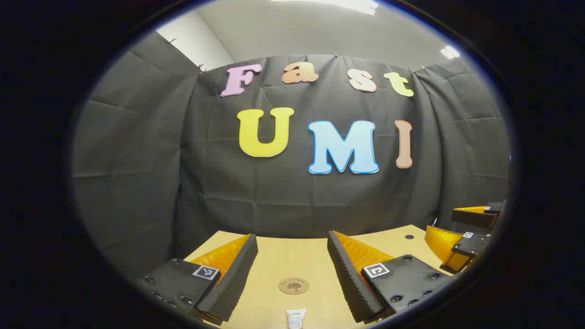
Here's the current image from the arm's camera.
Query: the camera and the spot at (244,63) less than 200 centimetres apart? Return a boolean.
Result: true
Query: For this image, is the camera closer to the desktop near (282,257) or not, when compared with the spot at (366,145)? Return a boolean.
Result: true
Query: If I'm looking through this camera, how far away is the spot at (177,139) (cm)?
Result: 83.3 centimetres
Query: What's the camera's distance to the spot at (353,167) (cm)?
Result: 79.0 centimetres
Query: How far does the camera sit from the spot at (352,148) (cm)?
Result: 79.9 centimetres
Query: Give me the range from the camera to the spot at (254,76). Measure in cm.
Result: 88.9 centimetres
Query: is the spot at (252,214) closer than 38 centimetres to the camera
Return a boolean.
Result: false
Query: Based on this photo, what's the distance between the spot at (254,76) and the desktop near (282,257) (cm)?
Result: 126.7 centimetres
